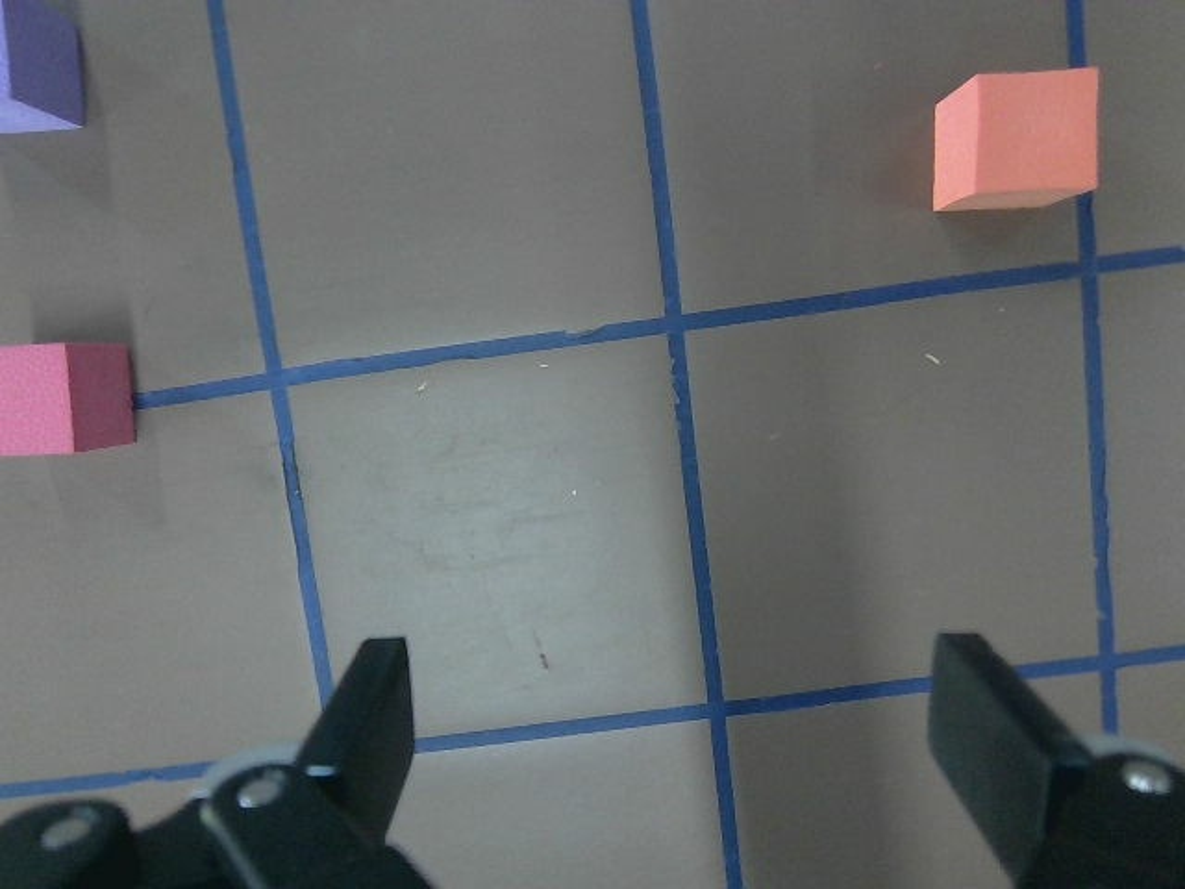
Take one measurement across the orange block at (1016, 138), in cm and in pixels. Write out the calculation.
True span ≈ 8.0 cm
Opposite edges: (935, 142), (1096, 136)
Span in the image = √((1096 - 935)² + (142 - 136)²) = 161 px
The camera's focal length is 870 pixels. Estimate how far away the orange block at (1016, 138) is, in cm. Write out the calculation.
Depth = focal length × true span / span in the image = 870 × 8.0 / 161 = 43.2 cm
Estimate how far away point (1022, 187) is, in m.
0.433
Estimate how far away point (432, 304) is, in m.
0.507
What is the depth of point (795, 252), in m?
0.498
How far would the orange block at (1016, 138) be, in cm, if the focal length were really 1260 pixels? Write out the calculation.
Depth = focal length × true span / span in the image = 1260 × 8.0 / 161 = 62.6 cm
